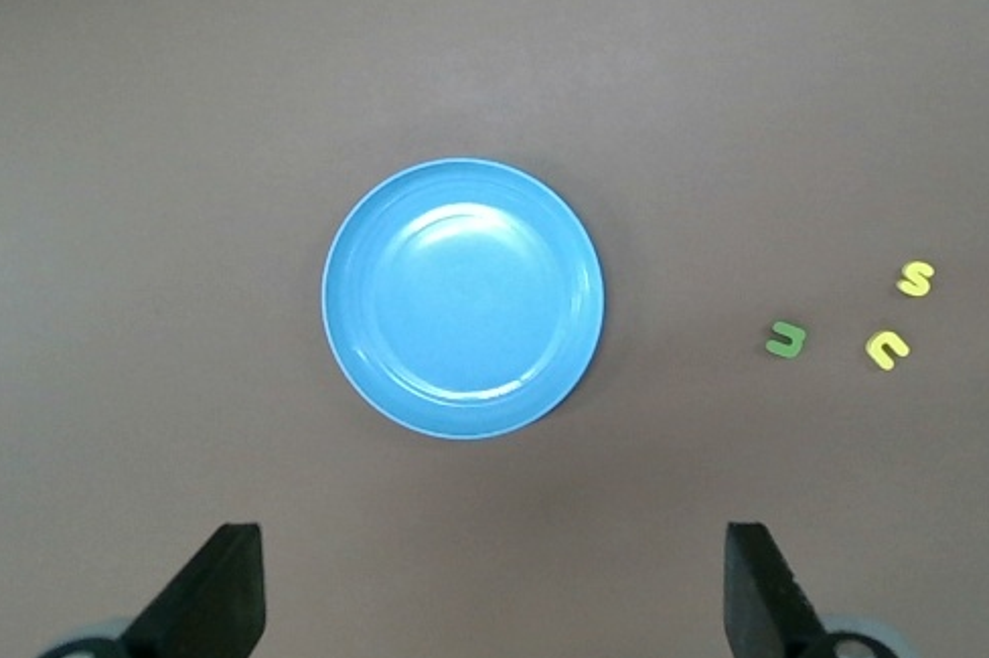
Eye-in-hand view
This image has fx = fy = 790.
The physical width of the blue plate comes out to 198 millimetres.
